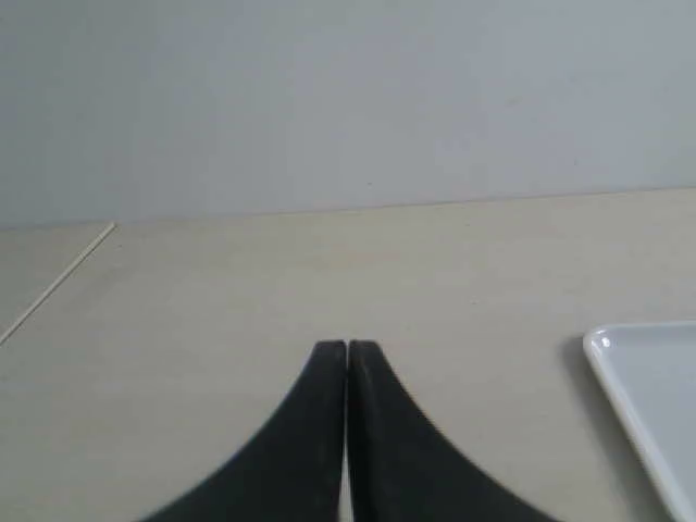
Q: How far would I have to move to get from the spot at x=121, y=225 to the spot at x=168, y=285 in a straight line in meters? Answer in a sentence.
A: The vector from the spot at x=121, y=225 to the spot at x=168, y=285 has a length of 0.209 m.
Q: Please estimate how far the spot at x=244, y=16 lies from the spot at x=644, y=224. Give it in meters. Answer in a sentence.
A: The straight-line distance between the spot at x=244, y=16 and the spot at x=644, y=224 is 0.495 m.
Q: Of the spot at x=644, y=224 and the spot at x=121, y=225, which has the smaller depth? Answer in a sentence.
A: Of the two, the spot at x=644, y=224 and the spot at x=121, y=225, the one nearest the camera is the spot at x=644, y=224.
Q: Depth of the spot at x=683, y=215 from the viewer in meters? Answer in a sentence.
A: The depth of the spot at x=683, y=215 is 0.600 m.
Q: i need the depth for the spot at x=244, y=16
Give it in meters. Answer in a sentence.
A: The spot at x=244, y=16 has a depth from the camera of 0.596 m.
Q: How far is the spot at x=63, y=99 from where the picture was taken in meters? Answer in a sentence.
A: In this image, the depth of the spot at x=63, y=99 is roughly 0.654 m.
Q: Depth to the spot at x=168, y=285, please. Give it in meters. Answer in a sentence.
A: The depth of the spot at x=168, y=285 is 0.574 m.
